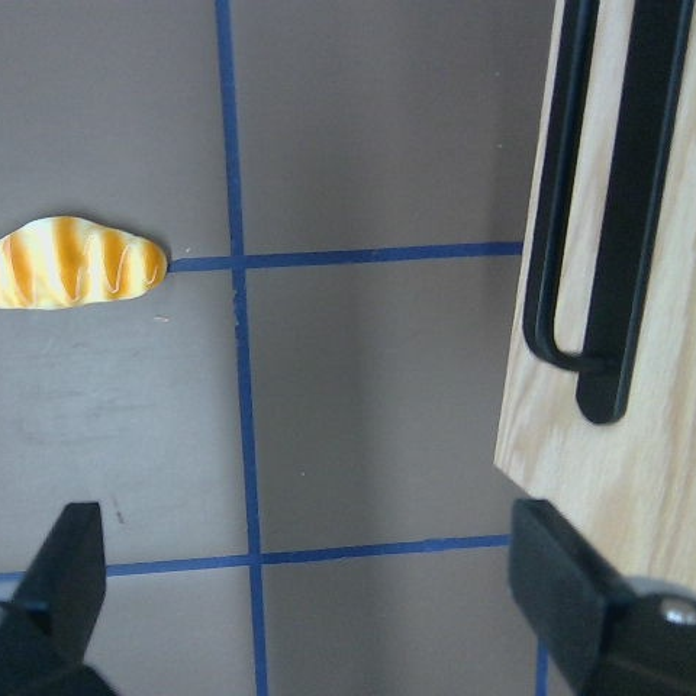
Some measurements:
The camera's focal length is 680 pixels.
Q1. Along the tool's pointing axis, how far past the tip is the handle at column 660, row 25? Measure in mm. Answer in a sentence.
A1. For the fingertips to be even with the handle at column 660, row 25, the arm must advance 114 millimetres.

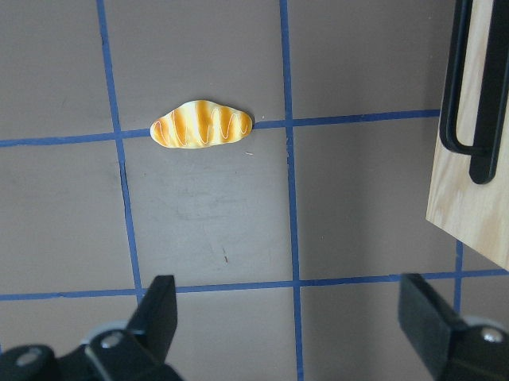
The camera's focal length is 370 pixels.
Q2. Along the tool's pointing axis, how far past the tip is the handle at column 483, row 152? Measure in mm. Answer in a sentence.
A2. For the fingertips to be even with the handle at column 483, row 152, the arm must advance 128 millimetres.

